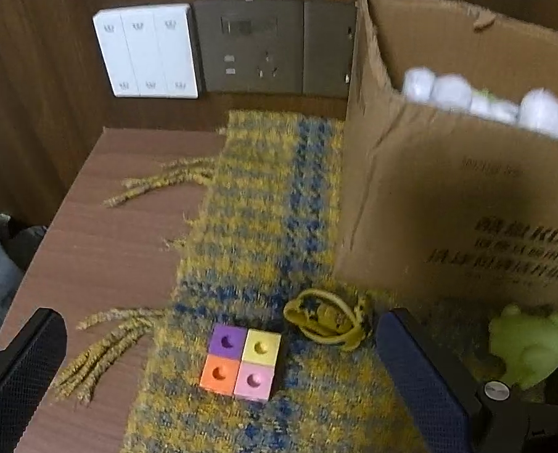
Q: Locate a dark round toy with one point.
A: not in this picture
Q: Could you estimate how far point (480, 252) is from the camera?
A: 8 inches
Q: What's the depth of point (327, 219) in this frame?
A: 11 inches
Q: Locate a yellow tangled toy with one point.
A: (328, 316)
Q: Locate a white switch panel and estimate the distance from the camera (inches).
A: (147, 52), 11 inches
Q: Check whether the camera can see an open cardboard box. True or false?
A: true
